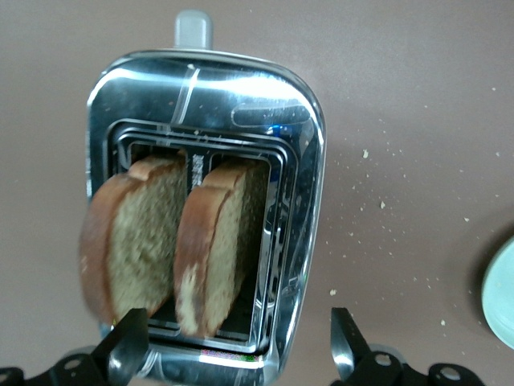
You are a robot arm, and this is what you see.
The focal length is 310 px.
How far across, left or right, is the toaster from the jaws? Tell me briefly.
Should be 16 mm left.

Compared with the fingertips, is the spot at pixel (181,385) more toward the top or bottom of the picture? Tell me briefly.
The spot at pixel (181,385) is closer to the bottom edge than the fingertips.

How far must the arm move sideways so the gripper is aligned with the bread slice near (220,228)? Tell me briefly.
From here, 11 mm left.

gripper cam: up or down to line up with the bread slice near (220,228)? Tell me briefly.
Direction: up.

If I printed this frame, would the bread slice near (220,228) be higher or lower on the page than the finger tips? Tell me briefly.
In the frame, the bread slice near (220,228) appears higher than the finger tips.

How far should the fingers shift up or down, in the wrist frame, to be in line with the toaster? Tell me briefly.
Looks like 112 mm up.

